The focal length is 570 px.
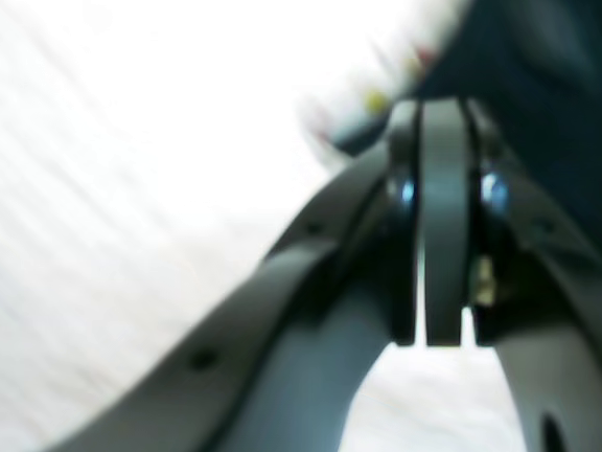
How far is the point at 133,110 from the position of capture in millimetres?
284

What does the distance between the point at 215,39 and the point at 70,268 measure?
0.14 m

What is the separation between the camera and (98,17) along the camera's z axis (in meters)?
0.28

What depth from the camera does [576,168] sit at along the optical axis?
0.19 meters

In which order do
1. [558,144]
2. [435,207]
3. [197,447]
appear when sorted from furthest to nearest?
[558,144]
[435,207]
[197,447]

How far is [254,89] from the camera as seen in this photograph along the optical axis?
0.837 ft

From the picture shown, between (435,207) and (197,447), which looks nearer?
(197,447)

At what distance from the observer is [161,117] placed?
0.914 ft

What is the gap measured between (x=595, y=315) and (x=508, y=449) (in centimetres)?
19.4

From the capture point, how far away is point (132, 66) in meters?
0.28

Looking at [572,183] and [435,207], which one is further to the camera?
[572,183]

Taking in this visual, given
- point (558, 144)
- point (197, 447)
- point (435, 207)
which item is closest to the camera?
point (197, 447)

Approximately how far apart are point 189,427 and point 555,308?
4.5 centimetres

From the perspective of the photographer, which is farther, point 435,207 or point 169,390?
point 435,207

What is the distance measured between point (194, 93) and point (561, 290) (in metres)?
0.23

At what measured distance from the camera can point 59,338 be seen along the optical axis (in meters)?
0.32

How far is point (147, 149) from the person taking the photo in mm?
284

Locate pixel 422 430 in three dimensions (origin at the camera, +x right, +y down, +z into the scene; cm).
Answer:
(5.4, 8.9, 25.1)

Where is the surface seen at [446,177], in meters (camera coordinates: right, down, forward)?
(0.025, -0.008, 0.094)

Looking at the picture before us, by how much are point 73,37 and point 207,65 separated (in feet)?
0.24

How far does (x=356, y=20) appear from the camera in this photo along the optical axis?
0.23 meters

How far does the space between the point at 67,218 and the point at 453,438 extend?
8.27 inches

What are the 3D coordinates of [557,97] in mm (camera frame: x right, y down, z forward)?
(93, -47, 192)
